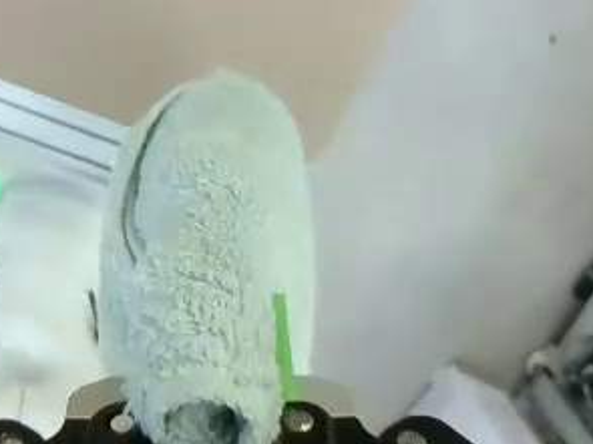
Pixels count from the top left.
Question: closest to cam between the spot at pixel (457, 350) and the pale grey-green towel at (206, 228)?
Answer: The pale grey-green towel at (206, 228).

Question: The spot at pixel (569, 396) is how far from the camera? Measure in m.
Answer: 2.010 meters.

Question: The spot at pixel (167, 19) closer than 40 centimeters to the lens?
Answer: Nope.

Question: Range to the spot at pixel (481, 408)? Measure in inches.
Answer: 73.1 inches.

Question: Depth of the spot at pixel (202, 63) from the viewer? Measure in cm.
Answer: 58.0 centimeters.

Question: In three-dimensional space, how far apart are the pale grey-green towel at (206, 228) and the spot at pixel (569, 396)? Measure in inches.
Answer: 83.3 inches.

